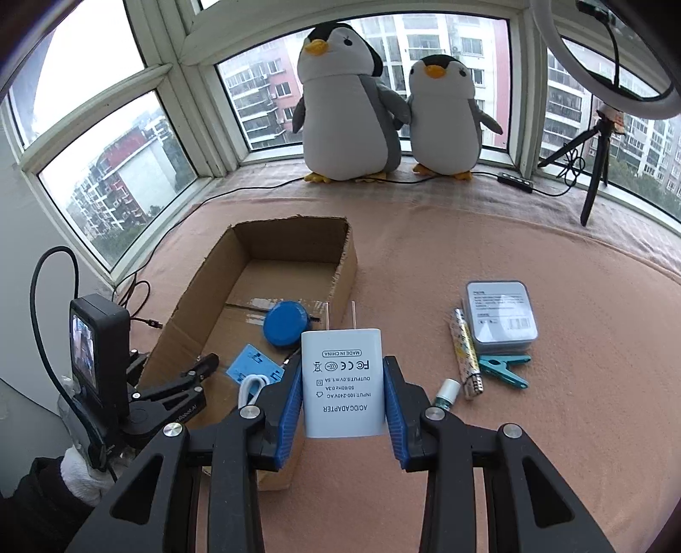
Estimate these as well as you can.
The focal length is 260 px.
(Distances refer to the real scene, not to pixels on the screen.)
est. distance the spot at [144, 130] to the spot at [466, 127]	68.2 centimetres
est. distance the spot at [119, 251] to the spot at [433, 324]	64.0 centimetres
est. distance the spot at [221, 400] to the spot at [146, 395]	8.4 centimetres
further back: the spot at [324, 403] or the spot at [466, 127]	the spot at [466, 127]
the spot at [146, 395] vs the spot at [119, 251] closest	the spot at [146, 395]
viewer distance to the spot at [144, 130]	39.9 centimetres
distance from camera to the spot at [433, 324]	24.5 centimetres
